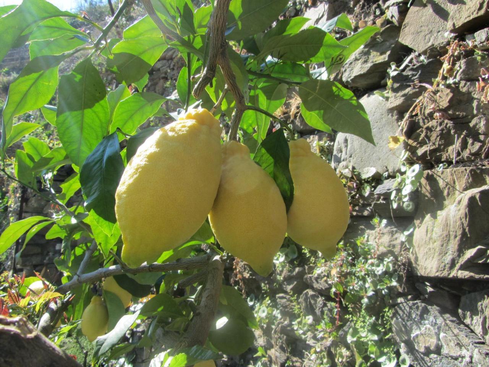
* **nearest to cam (the lemon at (168, 187)|the green leaf at (81, 111)):** The lemon
* **the spot at (96, 193) z distance from camera:** 37.8 cm
* **lens-to-spot at (227, 169) distance:** 36.4 cm
